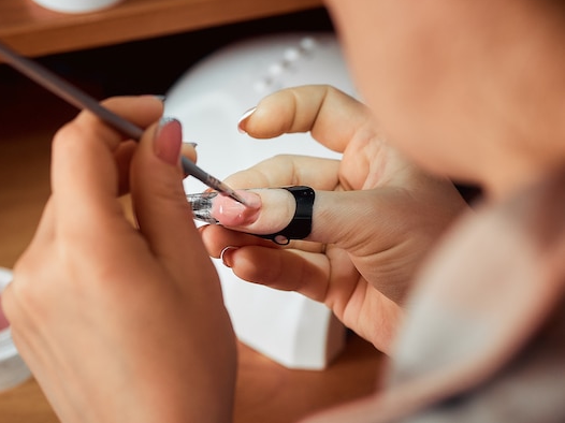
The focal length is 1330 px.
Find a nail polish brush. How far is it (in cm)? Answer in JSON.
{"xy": [83, 102], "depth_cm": 48.0}
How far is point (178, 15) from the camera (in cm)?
73.7
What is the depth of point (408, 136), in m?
0.451
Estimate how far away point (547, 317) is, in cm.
39.3
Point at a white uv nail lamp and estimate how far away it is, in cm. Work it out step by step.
Pixel: (236, 151)
Opposite edges: (246, 42), (285, 364)
Size in pixels = √((285 - 246)² + (364 - 42)²) = 324 px
True size ≈ 18.1 cm
Distance = focal length · true size / size in pixels = 1330 · 18.1 / 324 = 74.3 cm
